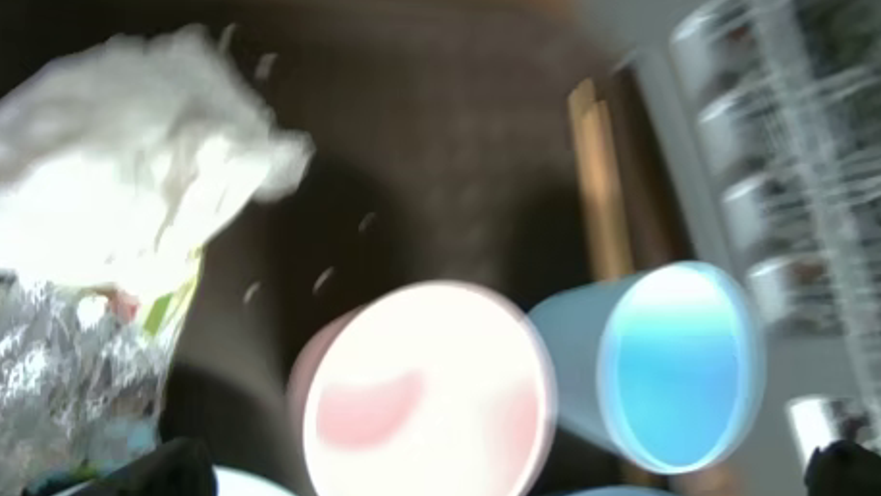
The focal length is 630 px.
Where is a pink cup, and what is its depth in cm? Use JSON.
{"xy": [428, 413], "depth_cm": 22.5}
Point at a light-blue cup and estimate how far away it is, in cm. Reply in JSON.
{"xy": [652, 336], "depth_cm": 27.3}
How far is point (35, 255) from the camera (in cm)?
18.7
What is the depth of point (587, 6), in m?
0.322
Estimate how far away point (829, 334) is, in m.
0.281
